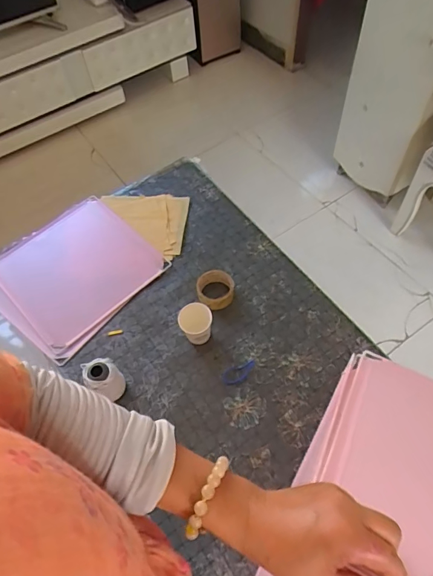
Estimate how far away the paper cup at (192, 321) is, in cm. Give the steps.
Endpoints: (195, 302), (195, 345)
Real span ≈ 9.6 cm
Span in pixels = 345 - 302 = 43 px
Focal length ≈ 420 px
Depth = focal length · real span / span in pixels = 420 · 9.6 / 43 = 93.8 cm
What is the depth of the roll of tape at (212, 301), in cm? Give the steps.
Endpoints: (214, 269), (214, 311)
Real span ≈ 10.0 cm
Span in pixels = 311 - 269 = 42 px
Depth = focal length · real span / span in pixels = 420 · 10.0 / 42 = 100.0 cm
